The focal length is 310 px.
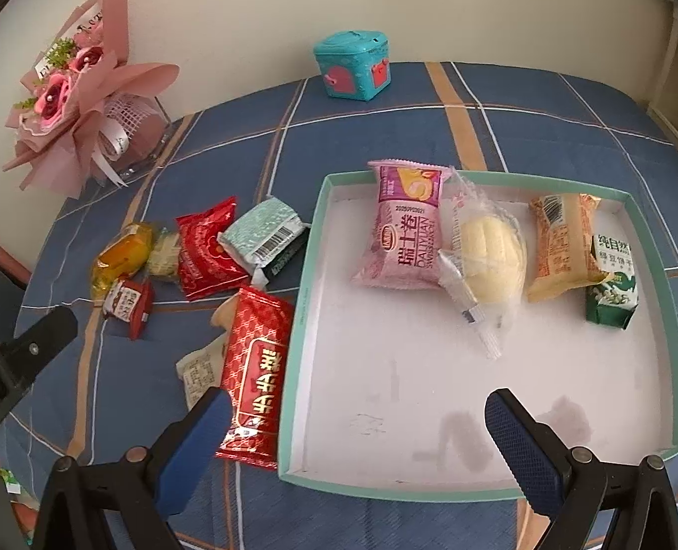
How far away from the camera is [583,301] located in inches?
7.04

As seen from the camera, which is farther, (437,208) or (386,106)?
(386,106)

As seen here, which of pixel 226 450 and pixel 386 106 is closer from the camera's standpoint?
pixel 226 450

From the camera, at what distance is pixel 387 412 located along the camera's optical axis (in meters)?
0.18

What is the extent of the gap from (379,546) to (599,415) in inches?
6.91

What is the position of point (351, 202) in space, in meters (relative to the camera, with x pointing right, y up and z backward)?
(0.011, 0.065, -0.267)

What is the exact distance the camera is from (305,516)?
0.15 meters

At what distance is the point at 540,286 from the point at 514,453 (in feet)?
0.47

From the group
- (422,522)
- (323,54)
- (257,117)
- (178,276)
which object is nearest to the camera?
(422,522)

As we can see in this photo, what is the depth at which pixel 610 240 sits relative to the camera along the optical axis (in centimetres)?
17.1

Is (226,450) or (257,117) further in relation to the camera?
(257,117)

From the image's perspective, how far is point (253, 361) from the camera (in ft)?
0.61

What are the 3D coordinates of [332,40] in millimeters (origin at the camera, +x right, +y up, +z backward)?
(-14, 305, -310)

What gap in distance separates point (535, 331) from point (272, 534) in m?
0.23

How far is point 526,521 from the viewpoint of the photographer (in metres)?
0.12

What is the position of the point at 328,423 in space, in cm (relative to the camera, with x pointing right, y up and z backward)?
(-0.8, -9.7, -18.4)

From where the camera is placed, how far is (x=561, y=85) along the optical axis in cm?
32.4

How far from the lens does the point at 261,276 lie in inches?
9.09

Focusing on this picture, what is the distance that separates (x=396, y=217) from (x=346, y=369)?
0.355ft

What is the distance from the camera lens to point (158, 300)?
0.892ft

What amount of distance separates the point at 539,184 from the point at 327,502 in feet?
0.96

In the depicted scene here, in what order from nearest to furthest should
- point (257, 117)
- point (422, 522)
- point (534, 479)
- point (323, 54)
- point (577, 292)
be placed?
point (534, 479) < point (422, 522) < point (577, 292) < point (323, 54) < point (257, 117)
